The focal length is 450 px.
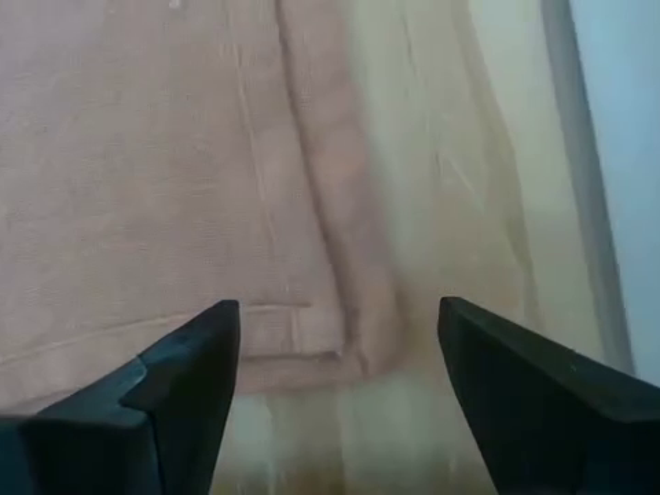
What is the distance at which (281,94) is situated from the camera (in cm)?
14.5

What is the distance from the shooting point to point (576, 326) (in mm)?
143

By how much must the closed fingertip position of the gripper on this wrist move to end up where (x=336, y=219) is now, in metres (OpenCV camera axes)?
(-0.002, -0.028, 0.034)

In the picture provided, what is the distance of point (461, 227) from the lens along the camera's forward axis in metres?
0.145

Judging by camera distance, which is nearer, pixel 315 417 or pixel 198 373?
pixel 198 373

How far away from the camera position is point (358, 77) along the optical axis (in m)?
0.145

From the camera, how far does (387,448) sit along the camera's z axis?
5.63 inches

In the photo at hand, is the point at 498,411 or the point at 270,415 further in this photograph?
the point at 270,415

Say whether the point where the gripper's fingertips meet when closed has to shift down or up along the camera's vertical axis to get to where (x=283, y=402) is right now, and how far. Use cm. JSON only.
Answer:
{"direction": "down", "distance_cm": 3.1}

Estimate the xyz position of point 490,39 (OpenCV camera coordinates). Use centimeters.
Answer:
(5.1, -6.7, 14.6)

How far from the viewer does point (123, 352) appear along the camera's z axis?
0.464 ft

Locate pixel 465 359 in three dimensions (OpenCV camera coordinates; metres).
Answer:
(0.028, 0.023, 0.095)

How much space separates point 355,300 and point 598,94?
0.100m

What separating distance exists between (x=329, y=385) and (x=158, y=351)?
0.261 ft

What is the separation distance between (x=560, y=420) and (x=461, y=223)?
84mm

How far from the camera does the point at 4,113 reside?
143 mm

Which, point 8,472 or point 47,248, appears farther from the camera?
point 47,248

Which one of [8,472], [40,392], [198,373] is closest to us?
[8,472]

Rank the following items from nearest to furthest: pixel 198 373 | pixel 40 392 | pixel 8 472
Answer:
pixel 8 472 → pixel 198 373 → pixel 40 392

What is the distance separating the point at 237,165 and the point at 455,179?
7.0 centimetres

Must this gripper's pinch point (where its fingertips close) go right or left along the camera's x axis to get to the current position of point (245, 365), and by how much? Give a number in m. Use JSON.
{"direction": "left", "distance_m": 0.031}

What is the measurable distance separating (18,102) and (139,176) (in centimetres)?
4.9

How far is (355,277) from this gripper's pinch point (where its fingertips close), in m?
0.036

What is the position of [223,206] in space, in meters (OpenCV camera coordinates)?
(-0.035, -0.013, 0.143)

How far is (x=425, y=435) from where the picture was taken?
0.143 m

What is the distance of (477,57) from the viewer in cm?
14.6

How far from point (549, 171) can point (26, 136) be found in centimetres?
17.1
